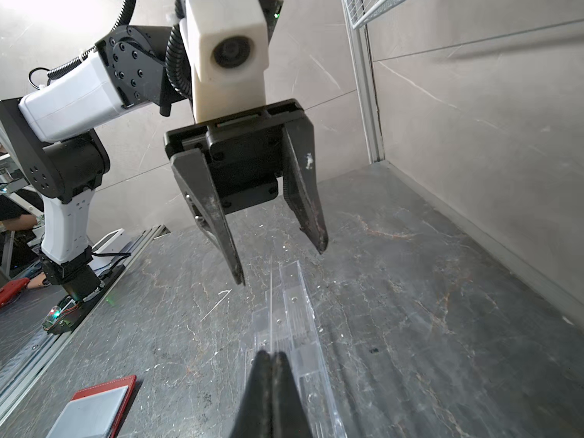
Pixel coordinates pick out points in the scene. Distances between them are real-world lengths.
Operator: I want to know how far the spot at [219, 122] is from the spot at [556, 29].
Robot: 292 mm
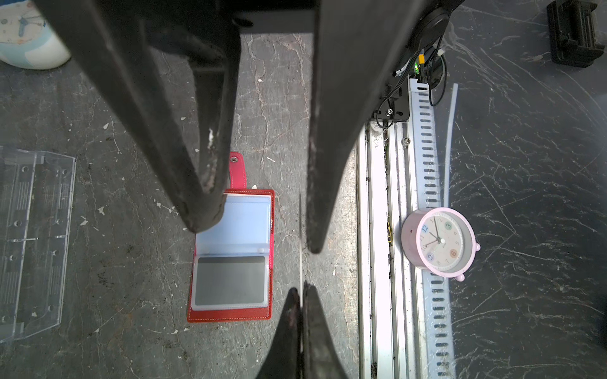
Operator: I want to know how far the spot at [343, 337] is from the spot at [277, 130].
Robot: 286 mm
